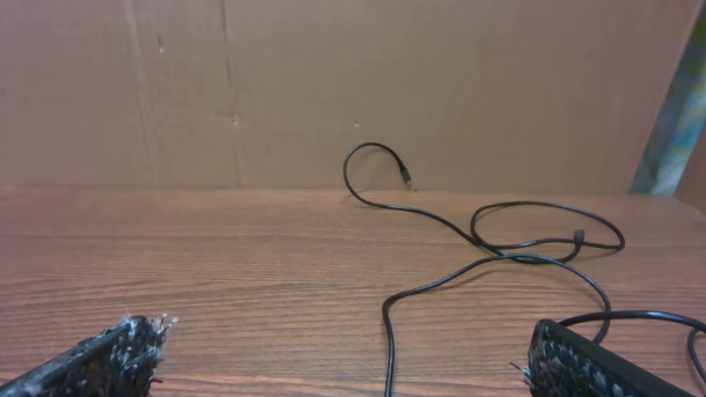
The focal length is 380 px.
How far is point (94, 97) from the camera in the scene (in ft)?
1.91

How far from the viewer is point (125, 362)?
0.08 m

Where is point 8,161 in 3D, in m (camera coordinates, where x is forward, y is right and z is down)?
(0.625, -0.584, -0.063)

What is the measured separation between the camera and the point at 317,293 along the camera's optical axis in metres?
0.40

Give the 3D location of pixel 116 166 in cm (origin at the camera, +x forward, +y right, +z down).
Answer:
(62.8, -40.1, -5.5)

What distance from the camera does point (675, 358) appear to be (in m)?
0.33

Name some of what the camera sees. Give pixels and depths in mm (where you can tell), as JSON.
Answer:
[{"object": "brown cardboard wall", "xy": [330, 86], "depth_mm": 576}, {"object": "cables", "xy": [499, 256]}]

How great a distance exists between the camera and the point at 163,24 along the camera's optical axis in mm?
540

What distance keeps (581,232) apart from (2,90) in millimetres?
888

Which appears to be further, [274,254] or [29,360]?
[274,254]

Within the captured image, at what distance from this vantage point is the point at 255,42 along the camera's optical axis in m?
0.55

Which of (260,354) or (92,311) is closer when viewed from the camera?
(260,354)

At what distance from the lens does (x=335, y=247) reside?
47.6 centimetres

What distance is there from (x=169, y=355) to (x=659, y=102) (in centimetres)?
73.8

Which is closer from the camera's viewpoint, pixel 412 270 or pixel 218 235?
pixel 412 270

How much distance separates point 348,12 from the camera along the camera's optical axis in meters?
0.53

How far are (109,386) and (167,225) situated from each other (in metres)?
0.49

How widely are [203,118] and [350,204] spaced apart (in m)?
0.27
